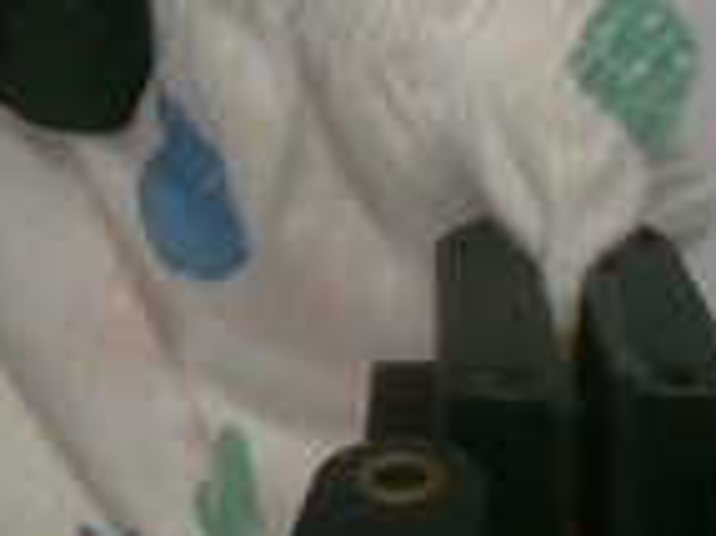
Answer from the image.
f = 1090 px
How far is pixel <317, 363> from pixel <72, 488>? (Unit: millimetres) Roughly 61 mm
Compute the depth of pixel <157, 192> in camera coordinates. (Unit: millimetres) Roughly 122 mm
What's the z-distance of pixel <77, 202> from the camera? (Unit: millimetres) Roughly 141 mm
